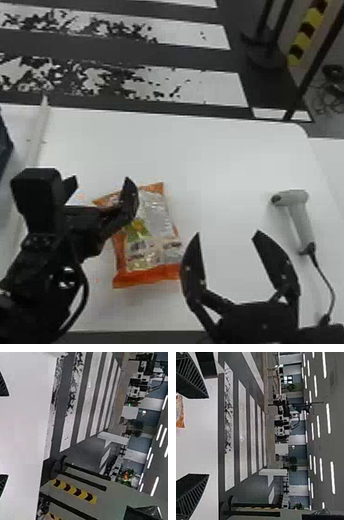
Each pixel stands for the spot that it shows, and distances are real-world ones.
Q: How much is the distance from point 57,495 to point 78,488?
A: about 0.38 meters
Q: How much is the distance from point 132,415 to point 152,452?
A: about 5.09 meters
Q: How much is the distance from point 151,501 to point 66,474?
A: about 1.45 meters
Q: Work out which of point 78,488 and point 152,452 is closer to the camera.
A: point 78,488
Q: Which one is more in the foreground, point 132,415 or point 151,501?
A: point 151,501
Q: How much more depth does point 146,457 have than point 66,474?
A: about 11.54 meters
